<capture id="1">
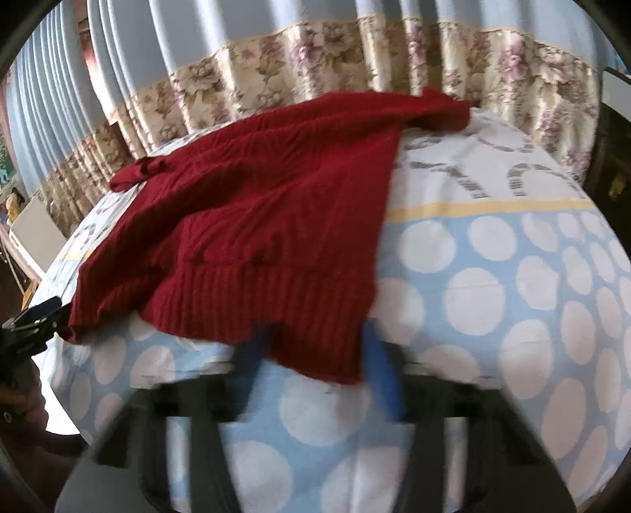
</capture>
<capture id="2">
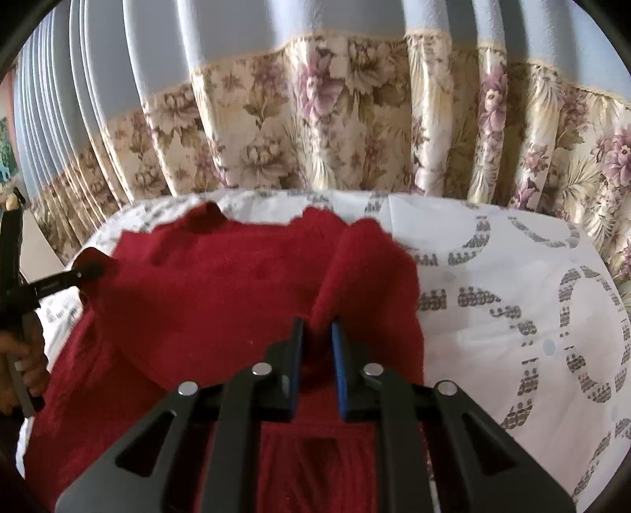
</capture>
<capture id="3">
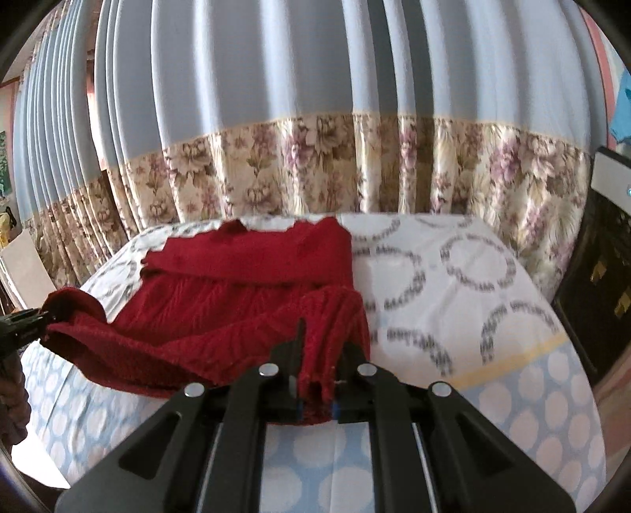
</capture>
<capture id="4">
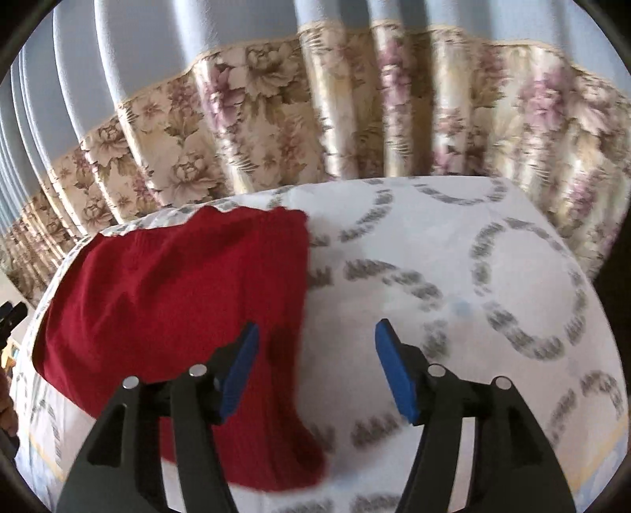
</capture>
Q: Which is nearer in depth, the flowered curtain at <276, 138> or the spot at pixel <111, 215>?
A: The flowered curtain at <276, 138>
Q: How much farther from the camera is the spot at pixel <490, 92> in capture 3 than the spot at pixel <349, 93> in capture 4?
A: 6.1 centimetres
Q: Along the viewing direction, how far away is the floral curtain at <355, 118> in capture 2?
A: 38.3 centimetres
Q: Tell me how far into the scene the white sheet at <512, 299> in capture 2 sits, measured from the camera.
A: 16.7 centimetres
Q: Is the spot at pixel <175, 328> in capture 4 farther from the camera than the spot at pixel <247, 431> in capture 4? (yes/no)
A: Yes
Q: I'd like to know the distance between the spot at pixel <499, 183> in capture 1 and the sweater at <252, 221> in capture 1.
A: 25.7 centimetres
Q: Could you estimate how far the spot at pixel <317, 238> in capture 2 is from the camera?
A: 23.4 centimetres
